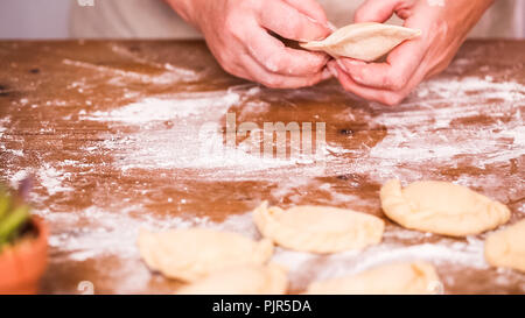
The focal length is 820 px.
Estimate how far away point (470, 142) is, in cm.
78.3
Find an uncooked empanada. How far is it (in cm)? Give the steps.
Pixel: (200, 252)
Edges: (140, 252), (272, 252)
Size in the image = 272 − 140 = 132 px
Physical size ≈ 10.0 cm
Depth = focal length × physical size ÷ size in the image = 820 × 10.0 ÷ 132 = 62.1 cm
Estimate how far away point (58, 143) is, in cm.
78.2
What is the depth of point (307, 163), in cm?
75.2
